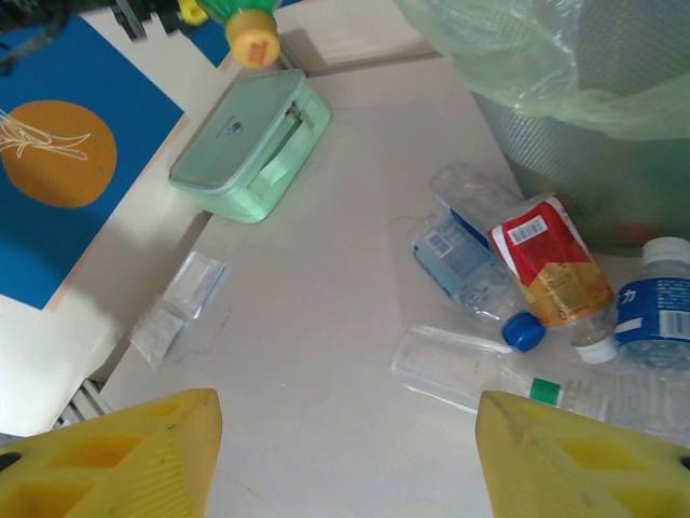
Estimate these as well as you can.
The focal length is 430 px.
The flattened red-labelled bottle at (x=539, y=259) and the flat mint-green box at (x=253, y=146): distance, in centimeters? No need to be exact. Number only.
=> 47
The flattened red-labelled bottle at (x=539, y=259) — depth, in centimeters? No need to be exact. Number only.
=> 31
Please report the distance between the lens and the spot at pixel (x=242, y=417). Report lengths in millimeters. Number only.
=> 506
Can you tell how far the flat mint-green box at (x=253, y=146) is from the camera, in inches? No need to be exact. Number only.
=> 25
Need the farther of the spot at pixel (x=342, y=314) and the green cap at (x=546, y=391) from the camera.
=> spot at pixel (x=342, y=314)
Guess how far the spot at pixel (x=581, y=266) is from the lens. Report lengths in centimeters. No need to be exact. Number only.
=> 30
